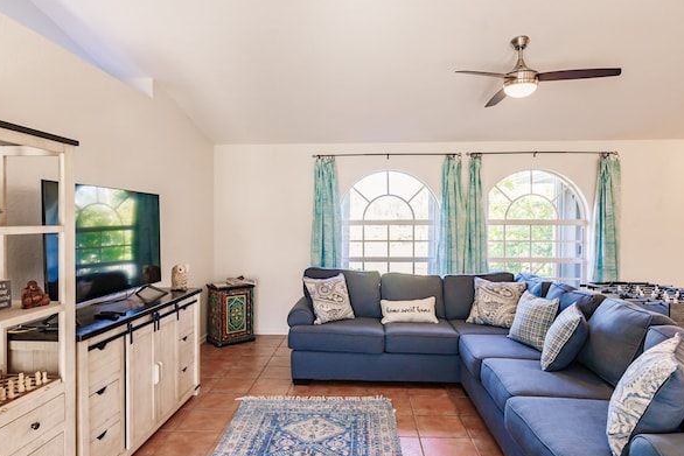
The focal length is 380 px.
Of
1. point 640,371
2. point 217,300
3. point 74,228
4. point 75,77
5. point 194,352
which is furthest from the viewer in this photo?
point 217,300

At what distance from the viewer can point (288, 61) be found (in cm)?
325

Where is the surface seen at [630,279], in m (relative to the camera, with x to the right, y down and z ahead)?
(3.52, 0.63, 4.57)

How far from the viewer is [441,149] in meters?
4.68

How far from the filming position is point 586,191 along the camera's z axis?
461 centimetres

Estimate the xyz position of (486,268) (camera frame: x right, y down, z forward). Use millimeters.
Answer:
(1745, 495, 4551)

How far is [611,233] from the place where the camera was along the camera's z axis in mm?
4456

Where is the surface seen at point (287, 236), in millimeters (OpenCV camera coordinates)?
(-689, 105, 4805)

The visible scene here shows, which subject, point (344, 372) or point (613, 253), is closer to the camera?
point (344, 372)

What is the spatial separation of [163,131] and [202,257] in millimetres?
1534

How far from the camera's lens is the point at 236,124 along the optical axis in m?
4.32

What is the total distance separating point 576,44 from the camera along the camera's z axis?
3018 millimetres

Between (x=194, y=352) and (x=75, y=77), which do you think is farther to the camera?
(x=194, y=352)

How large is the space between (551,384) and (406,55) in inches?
104

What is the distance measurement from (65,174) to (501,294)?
3.36 metres

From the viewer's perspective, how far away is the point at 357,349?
3.25 meters

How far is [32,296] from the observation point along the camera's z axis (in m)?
1.72

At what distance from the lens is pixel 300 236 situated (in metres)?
4.79

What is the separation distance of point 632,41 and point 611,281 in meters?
2.50

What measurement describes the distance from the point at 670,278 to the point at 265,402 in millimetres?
4953

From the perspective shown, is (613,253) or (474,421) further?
(613,253)

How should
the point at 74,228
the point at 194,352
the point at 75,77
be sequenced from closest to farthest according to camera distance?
the point at 74,228 < the point at 75,77 < the point at 194,352

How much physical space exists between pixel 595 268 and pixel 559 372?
2759mm
